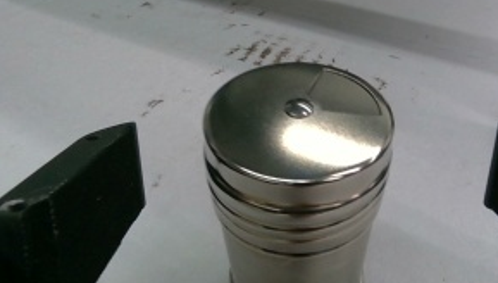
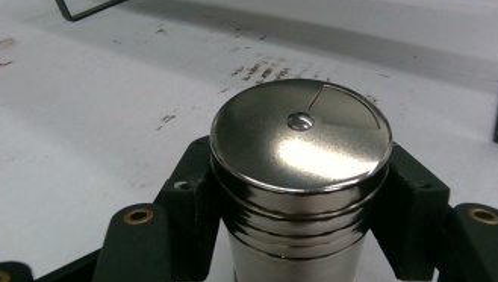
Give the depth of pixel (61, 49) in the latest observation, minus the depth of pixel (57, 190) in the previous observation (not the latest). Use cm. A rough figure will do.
24 centimetres
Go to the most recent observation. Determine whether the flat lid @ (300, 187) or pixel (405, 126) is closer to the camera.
The flat lid @ (300, 187)
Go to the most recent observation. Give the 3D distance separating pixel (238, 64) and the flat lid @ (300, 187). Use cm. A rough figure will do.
About 21 centimetres
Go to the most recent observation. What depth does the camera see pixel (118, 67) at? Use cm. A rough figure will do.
About 27 centimetres
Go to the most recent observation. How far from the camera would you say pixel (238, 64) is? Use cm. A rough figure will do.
About 26 centimetres
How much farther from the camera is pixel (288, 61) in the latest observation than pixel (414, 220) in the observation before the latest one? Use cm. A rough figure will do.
11 centimetres
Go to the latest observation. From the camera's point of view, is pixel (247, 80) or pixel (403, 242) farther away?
Pixel (247, 80)
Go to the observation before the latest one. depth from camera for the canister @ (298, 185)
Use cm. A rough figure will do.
About 7 centimetres
